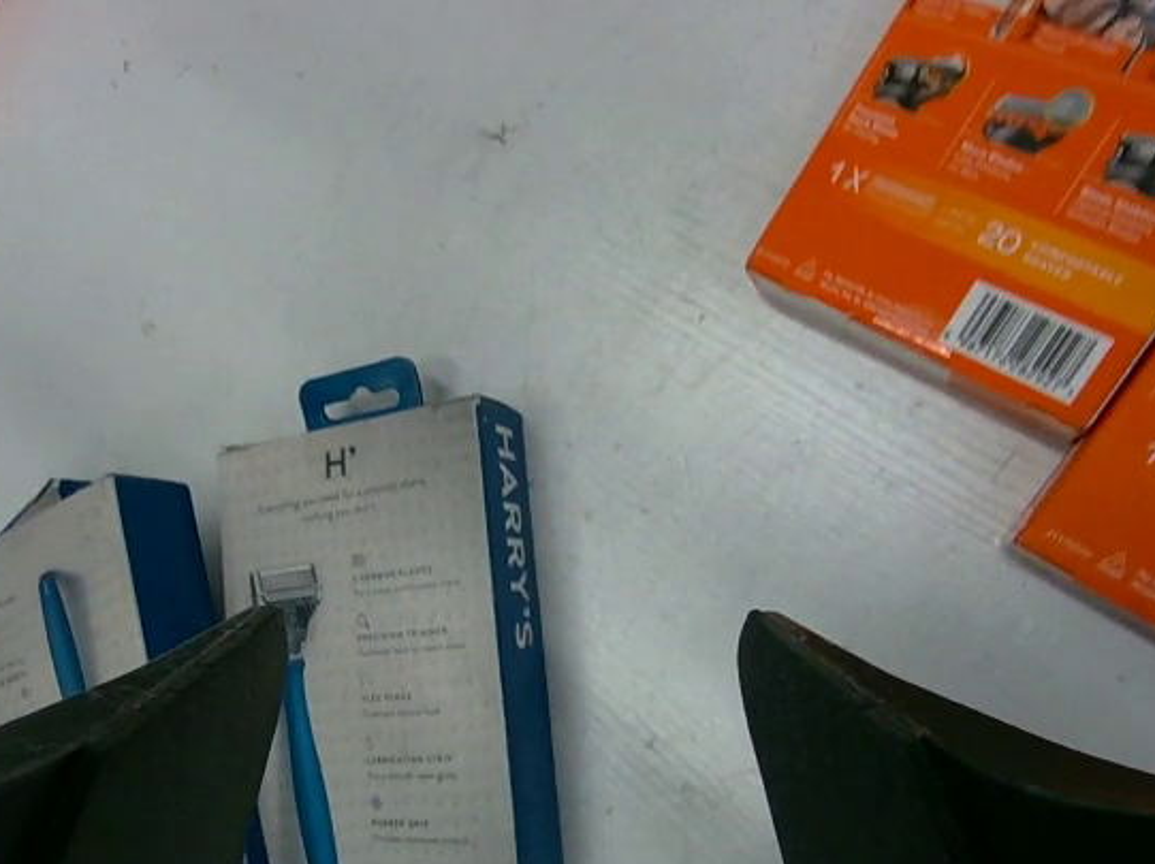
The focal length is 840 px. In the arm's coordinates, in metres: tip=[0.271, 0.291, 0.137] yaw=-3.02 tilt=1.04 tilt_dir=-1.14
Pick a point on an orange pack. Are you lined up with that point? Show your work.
Orange pack: at (989, 214)
Where the gripper would land if lowered straight down: (690, 605)
Offset right in the image ≈ 0.087 m
Offset up in the image ≈ 0.102 m
Image right, in the arm's axes = (cos(yaw), sin(yaw)) = (cos(-3.02), sin(-3.02)) = (-0.993, -0.121)
Image up, in the arm's axes = (-sin(yaw), cos(yaw)) = (0.121, -0.993)
Move = offset right * image right + offset up * image up = 0.087 * (-0.993, -0.121) + 0.102 * (0.121, -0.993) = (-0.074, -0.112) m
Target = tip + move = (0.271, 0.291) + (-0.074, -0.112) = (0.197, 0.179) m
Distance to move = sqrt((-0.074)^2 + (-0.112)^2) = 0.134 m
Lined up (within 0.02 m)? 0.134 >= 0.02, so no
